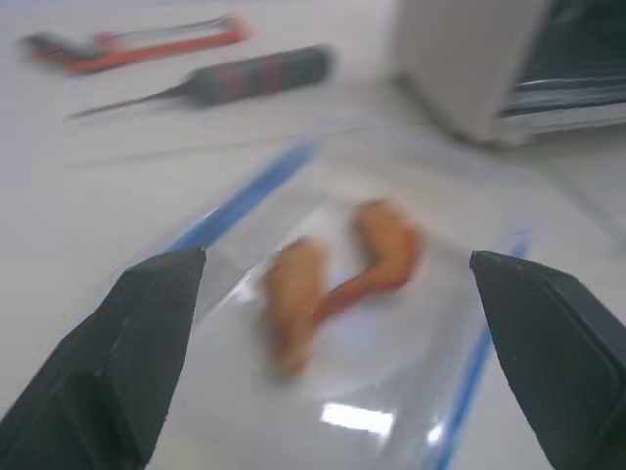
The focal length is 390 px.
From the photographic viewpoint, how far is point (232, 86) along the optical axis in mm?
352

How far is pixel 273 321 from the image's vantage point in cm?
19.5

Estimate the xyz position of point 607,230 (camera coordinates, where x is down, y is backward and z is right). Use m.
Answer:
(-0.004, -0.252, 0.195)

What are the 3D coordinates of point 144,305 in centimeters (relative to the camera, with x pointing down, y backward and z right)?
(1.2, -6.8, -3.0)

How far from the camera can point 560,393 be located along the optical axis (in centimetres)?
6.6

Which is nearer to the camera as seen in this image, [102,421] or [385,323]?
[102,421]

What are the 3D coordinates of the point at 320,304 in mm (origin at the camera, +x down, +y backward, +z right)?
(35, -203, 4)

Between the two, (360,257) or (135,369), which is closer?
(135,369)

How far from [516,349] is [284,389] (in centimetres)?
11.6

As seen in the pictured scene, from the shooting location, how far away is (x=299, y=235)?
0.236 meters

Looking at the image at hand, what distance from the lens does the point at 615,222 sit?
0.257 meters

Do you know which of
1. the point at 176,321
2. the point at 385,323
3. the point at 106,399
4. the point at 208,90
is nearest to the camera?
the point at 106,399

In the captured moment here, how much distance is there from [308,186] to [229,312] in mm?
110

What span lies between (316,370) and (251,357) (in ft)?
0.101

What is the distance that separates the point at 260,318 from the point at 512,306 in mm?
137

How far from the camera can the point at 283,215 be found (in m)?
0.249

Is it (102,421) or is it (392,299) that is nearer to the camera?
(102,421)

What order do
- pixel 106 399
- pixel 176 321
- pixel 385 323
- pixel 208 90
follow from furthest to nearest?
pixel 208 90 > pixel 385 323 > pixel 176 321 > pixel 106 399

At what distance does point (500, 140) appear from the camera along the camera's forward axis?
0.304m

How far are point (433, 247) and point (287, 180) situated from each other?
0.110 meters

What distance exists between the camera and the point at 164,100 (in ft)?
1.136

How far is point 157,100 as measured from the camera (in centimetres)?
34.5

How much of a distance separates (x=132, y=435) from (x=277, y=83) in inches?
14.00
